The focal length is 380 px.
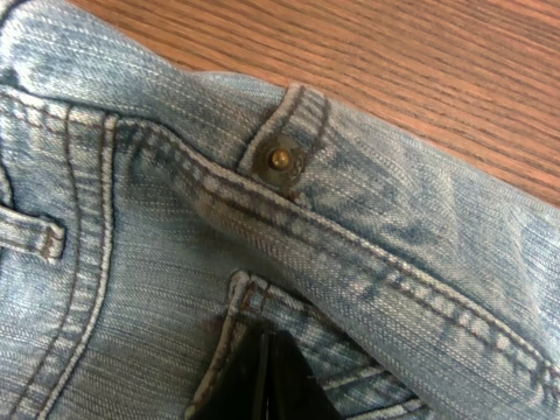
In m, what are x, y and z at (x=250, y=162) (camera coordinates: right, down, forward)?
(-0.011, -0.017, 0.137)

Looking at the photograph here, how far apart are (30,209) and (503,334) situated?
0.589ft

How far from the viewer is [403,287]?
13.4cm

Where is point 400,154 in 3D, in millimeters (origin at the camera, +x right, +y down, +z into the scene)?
(46, -21, 146)

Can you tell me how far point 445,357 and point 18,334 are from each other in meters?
0.160

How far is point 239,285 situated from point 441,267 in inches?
2.91

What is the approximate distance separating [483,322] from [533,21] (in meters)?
0.122

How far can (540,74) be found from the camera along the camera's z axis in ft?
0.502

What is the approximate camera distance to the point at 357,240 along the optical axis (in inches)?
5.38

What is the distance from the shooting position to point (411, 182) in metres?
0.143

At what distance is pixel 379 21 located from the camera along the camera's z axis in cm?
15.4

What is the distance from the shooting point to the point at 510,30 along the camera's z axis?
154 mm

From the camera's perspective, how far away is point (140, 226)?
14.3 centimetres

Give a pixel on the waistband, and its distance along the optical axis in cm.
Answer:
(386, 233), 13.8 cm

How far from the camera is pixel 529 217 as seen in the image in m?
0.148
